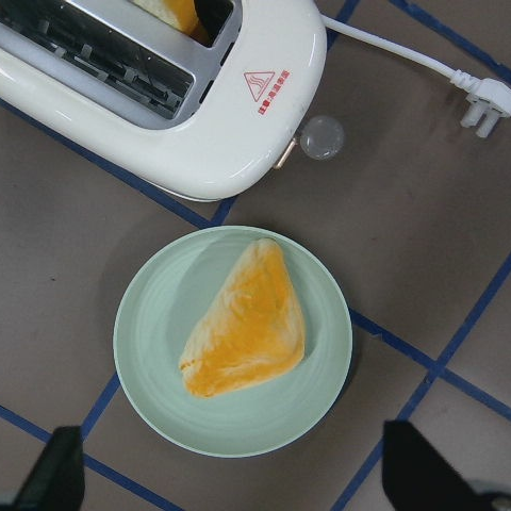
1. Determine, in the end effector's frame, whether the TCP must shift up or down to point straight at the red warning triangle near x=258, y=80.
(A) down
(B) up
(B)
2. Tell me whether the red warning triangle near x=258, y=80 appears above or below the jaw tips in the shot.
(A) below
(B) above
(B)
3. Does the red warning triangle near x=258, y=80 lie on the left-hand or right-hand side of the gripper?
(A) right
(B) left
(A)
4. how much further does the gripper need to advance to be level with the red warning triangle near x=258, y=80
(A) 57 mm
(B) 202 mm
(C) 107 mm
(C)
